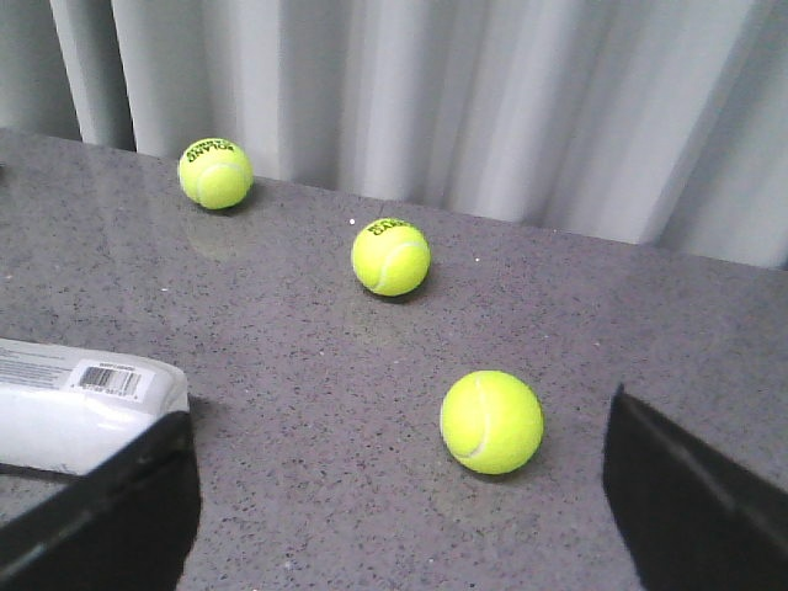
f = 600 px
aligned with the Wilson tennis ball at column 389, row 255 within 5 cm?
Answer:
no
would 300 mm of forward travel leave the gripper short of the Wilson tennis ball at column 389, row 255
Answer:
yes
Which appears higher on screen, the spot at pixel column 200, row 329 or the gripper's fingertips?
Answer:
the spot at pixel column 200, row 329
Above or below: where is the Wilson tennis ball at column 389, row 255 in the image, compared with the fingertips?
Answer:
above
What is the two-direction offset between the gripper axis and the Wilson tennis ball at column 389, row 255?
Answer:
left by 0.6 cm, then down by 8.5 cm
